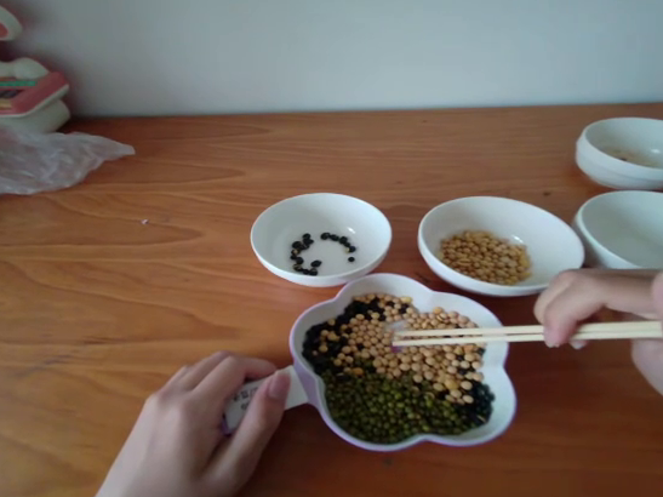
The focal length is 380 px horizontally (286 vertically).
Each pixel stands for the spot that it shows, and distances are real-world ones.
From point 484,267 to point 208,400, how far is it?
0.25 meters

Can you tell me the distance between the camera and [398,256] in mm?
364

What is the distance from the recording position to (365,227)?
0.34 meters

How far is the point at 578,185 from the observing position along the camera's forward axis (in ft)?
1.43

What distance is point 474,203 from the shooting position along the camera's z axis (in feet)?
1.10

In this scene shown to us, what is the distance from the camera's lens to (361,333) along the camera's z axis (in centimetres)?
30.3

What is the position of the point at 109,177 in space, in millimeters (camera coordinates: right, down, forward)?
(-289, -122, 455)

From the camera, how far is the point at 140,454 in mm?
211

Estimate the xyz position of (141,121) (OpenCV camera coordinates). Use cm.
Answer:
(-30.5, -27.1, 55.4)

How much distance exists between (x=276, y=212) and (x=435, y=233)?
0.478ft

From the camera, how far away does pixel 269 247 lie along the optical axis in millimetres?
330

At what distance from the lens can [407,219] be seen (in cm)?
39.4

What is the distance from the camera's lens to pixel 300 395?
0.24m

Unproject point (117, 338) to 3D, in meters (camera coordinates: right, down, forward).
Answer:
(-0.178, 0.098, 0.309)
